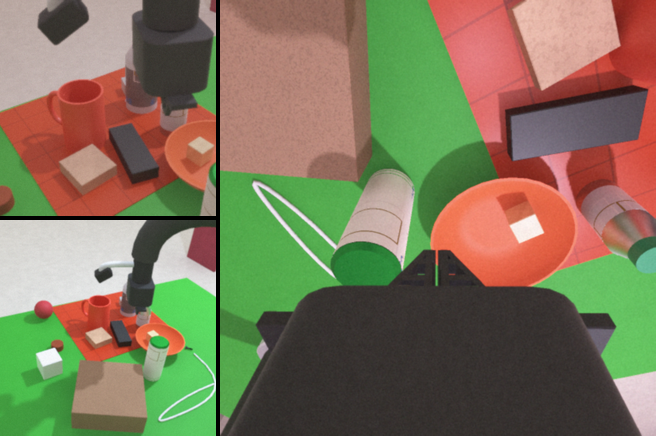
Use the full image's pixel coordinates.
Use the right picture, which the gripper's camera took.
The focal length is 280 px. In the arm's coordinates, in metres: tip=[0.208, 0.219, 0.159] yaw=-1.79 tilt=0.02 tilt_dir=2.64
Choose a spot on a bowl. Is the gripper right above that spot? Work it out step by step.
Bowl: pixel (494, 240)
Where the gripper would land: (438, 134)
Error right in the picture ~ 0.071 m
Error up in the picture ~ -0.132 m
Picture right, in the arm's axes = (cos(yaw), sin(yaw)) = (cos(-1.79), sin(-1.79)) = (-0.217, -0.976)
Picture up, in the arm's axes = (-sin(yaw), cos(yaw)) = (0.976, -0.217)
Move = error right * picture right + error up * picture up = 0.071 * (-0.217, -0.976) + (-0.132) * (0.976, -0.217) = (-0.144, -0.041) m
Target = tip + move = (0.208, 0.219) + (-0.144, -0.041) = (0.064, 0.178) m
Distance to move = sqrt((-0.144)**2 + (-0.041)**2) = 0.150 m
Lined up (within 0.02 m)? 0.150 >= 0.02, so no
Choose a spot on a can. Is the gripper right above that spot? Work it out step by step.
Can: pixel (376, 232)
Where the gripper would land: (438, 134)
Error right in the picture ~ -0.045 m
Error up in the picture ~ -0.037 m
Picture right, in the arm's axes = (cos(yaw), sin(yaw)) = (cos(-1.79), sin(-1.79)) = (-0.217, -0.976)
Picture up, in the arm's axes = (-sin(yaw), cos(yaw)) = (0.976, -0.217)
Move = error right * picture right + error up * picture up = -0.045 * (-0.217, -0.976) + (-0.037) * (0.976, -0.217) = (-0.026, 0.052) m
Target = tip + move = (0.208, 0.219) + (-0.026, 0.052) = (0.182, 0.271) m
Distance to move = sqrt((-0.026)**2 + 0.052**2) = 0.058 m
Lined up (within 0.02 m)? 0.058 >= 0.02, so no
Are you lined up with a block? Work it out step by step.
Block: pixel (575, 123)
Where the gripper would land: (438, 134)
Error right in the picture ~ 0.122 m
Error up in the picture ~ 0.020 m
Picture right, in the arm's axes = (cos(yaw), sin(yaw)) = (cos(-1.79), sin(-1.79)) = (-0.217, -0.976)
Picture up, in the arm's axes = (-sin(yaw), cos(yaw)) = (0.976, -0.217)
Move = error right * picture right + error up * picture up = 0.122 * (-0.217, -0.976) + 0.020 * (0.976, -0.217) = (-0.007, -0.123) m
Target = tip + move = (0.208, 0.219) + (-0.007, -0.123) = (0.201, 0.096) m
Distance to move = sqrt((-0.007)**2 + (-0.123)**2) = 0.123 m
Lined up (within 0.02 m)? 0.123 >= 0.02, so no
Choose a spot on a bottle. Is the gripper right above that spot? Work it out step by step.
Bottle: pixel (619, 222)
Where the gripper would land: (438, 134)
Error right in the picture ~ 0.163 m
Error up in the picture ~ -0.056 m
Picture right, in the arm's axes = (cos(yaw), sin(yaw)) = (cos(-1.79), sin(-1.79)) = (-0.217, -0.976)
Picture up, in the arm's axes = (-sin(yaw), cos(yaw)) = (0.976, -0.217)
Move = error right * picture right + error up * picture up = 0.163 * (-0.217, -0.976) + (-0.056) * (0.976, -0.217) = (-0.090, -0.147) m
Target = tip + move = (0.208, 0.219) + (-0.090, -0.147) = (0.118, 0.072) m
Distance to move = sqrt((-0.090)**2 + (-0.147)**2) = 0.172 m
Lined up (within 0.02 m)? 0.172 >= 0.02, so no
